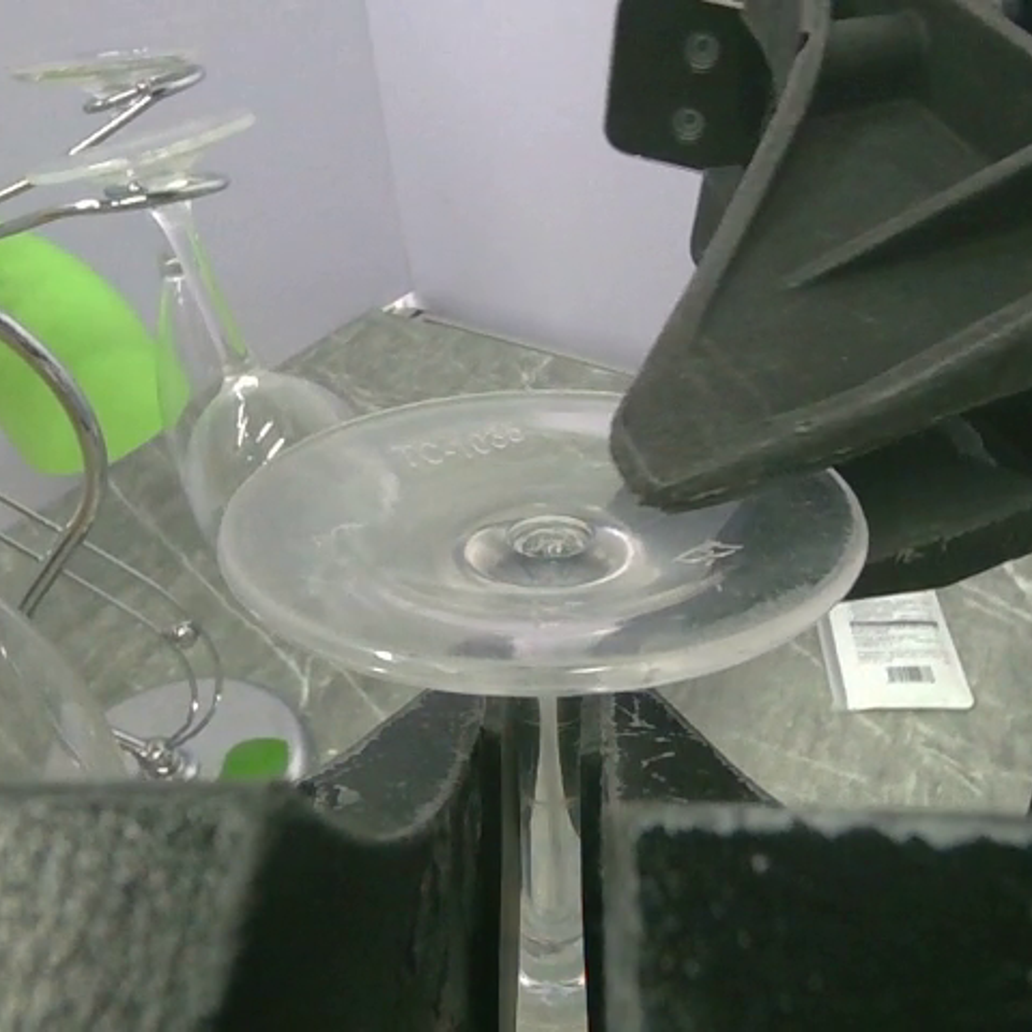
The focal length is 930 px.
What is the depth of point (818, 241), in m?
0.113
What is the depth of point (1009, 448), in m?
0.155
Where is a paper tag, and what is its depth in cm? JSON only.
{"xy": [889, 643], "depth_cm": 56.4}
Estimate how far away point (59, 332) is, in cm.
41.1
